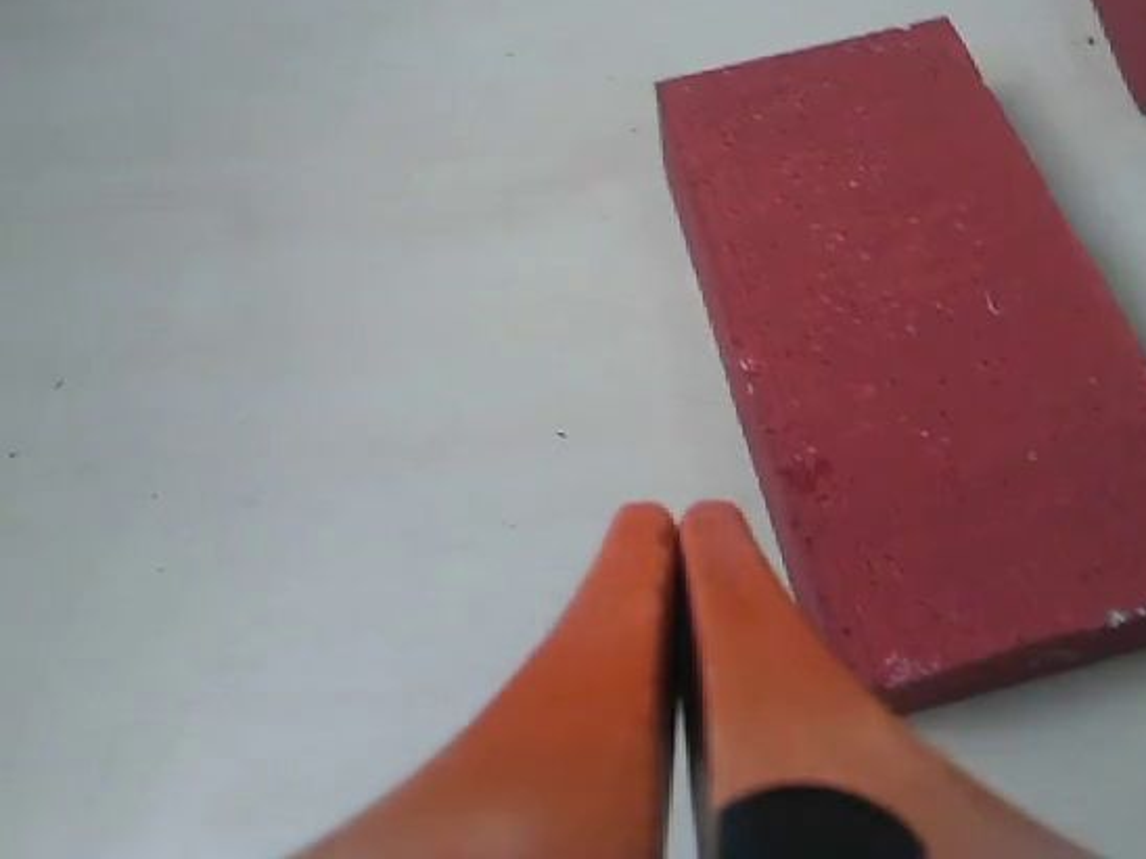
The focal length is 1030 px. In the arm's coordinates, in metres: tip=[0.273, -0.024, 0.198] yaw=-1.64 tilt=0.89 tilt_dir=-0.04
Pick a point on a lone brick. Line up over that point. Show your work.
Lone brick: pixel (940, 337)
Spot straight below the gripper: (694, 791)
Offset right in the picture ≈ 0.080 m
Offset up in the picture ≈ 0.125 m
Picture right, in the arm's axes = (cos(yaw), sin(yaw)) = (cos(-1.64), sin(-1.64)) = (-0.069, -0.998)
Picture up, in the arm's axes = (-sin(yaw), cos(yaw)) = (0.998, -0.069)
Move = offset right × picture right + offset up × picture up = 0.080 × (-0.069, -0.998) + 0.125 × (0.998, -0.069) = (0.119, -0.088) m
Target = tip + move = (0.273, -0.024) + (0.119, -0.088) = (0.392, -0.112) m
Length of the move = √(0.119² + (-0.088)²) = 0.148 m
Lined up before the move (within 0.02 m)? 0.148 ≥ 0.02, so no
